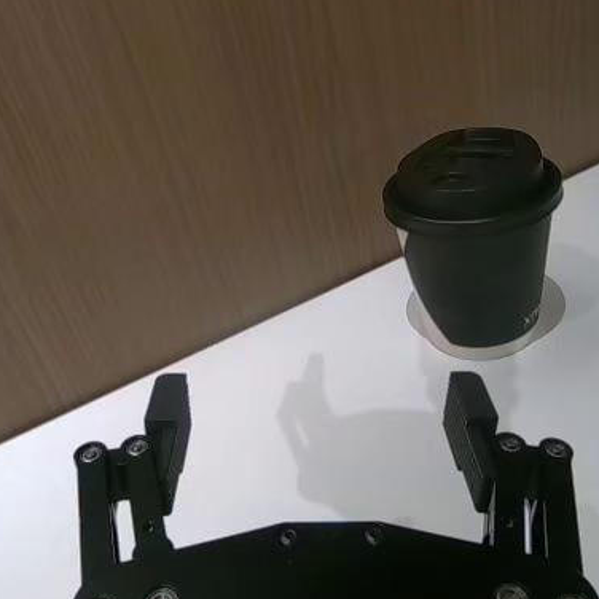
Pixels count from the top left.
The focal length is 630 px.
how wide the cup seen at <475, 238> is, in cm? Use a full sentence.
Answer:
Edge to edge, the cup seen at <475, 238> spans 8 cm.
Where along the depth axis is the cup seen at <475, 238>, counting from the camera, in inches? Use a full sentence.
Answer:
The cup seen at <475, 238> appears at a camera distance of 12 in.
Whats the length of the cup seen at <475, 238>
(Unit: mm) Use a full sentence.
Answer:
At its longest, the cup seen at <475, 238> measures roughly 115 mm.
